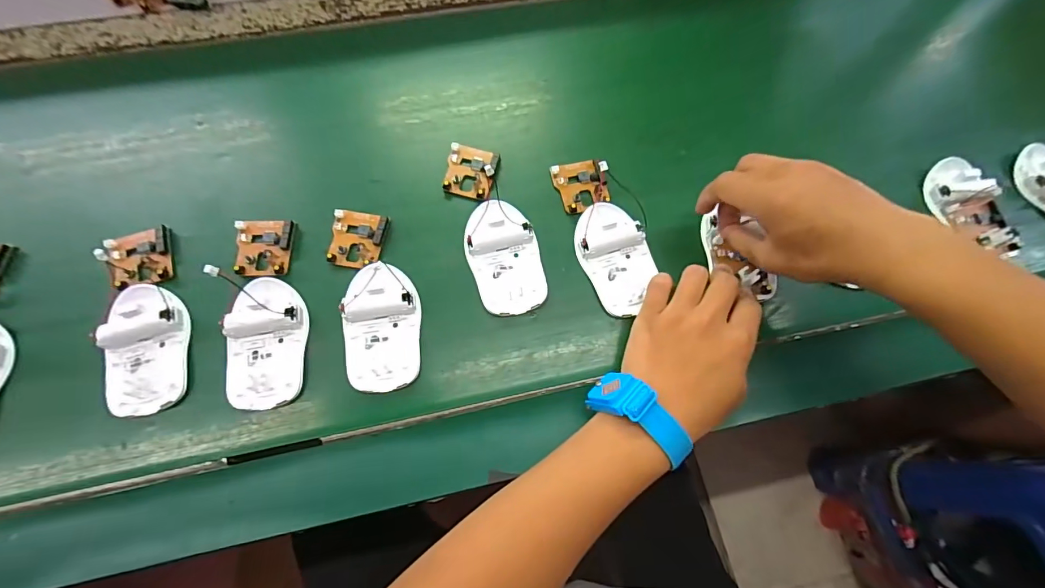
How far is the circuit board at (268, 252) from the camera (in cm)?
36.2
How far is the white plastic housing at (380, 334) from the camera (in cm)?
33.4
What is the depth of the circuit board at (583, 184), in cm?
38.8
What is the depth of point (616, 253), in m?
0.355
